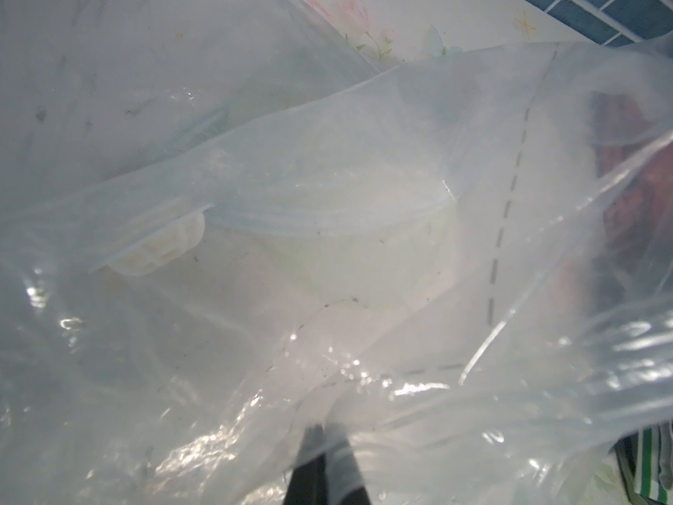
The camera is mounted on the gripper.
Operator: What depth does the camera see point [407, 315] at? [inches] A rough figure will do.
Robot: 8 in
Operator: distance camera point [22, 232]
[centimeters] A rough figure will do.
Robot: 13 cm
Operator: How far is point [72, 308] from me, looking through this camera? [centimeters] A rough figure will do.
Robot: 13 cm
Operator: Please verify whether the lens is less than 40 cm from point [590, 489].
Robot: yes
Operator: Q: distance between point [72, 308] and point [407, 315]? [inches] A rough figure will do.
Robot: 8 in
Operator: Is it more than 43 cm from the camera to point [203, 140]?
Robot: no
